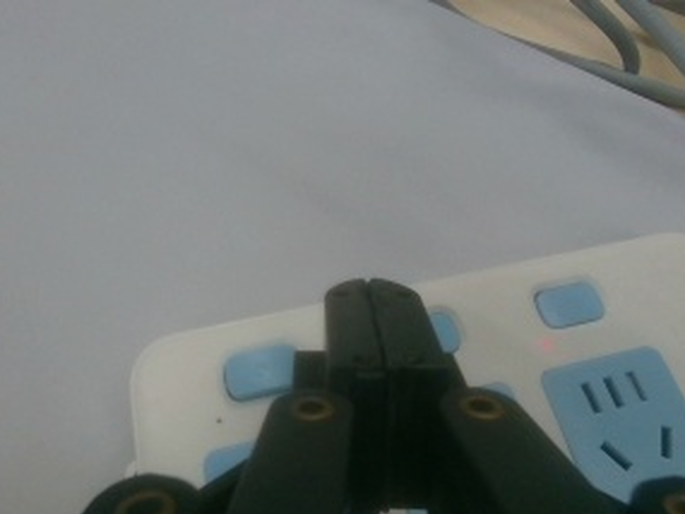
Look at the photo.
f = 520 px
Does a rightward nudge carry the blue switch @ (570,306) away from the centre or toward the centre of the image? Answer: away from the centre
Facing the same way as the lens, would the power strip be off to your right or left? Answer: right
